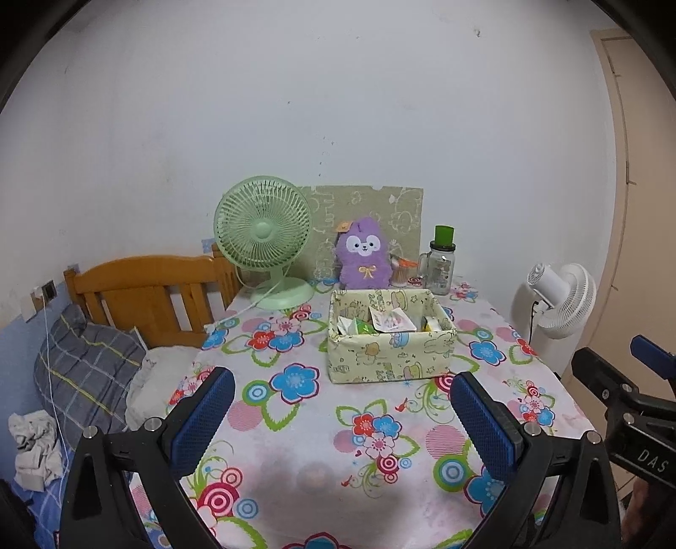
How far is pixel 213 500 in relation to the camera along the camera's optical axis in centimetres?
21.3

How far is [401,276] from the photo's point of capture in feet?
2.437

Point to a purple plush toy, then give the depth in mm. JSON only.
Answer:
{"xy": [363, 255], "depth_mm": 676}

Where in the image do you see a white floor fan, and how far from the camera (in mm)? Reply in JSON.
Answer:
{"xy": [560, 300], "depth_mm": 662}

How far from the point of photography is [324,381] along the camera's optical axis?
1.380 feet

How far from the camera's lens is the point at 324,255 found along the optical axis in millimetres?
787

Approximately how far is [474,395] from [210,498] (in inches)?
12.76

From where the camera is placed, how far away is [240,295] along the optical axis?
2.358 feet

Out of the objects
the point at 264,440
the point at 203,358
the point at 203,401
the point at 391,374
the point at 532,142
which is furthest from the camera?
the point at 532,142

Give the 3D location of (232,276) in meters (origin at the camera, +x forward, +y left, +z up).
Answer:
(0.752, 0.334, 0.057)

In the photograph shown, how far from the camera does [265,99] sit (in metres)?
0.565

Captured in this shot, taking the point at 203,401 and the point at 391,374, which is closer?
the point at 203,401

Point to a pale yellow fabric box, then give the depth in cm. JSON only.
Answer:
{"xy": [390, 352], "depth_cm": 37.5}

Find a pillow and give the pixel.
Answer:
[85, 372]

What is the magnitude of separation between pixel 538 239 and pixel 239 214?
1017 millimetres

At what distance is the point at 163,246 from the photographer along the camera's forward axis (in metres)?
0.727

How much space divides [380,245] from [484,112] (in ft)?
1.916

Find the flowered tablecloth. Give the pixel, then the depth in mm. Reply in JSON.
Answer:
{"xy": [320, 427], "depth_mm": 336}

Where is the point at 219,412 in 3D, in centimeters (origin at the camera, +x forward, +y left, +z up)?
(9.3, 5.1, -4.9)

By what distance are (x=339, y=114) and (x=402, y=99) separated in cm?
19.3

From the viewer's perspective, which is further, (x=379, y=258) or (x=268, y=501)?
(x=379, y=258)

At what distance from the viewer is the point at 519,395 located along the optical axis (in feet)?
1.140

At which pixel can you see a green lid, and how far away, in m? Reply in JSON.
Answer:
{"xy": [444, 235], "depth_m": 0.640}
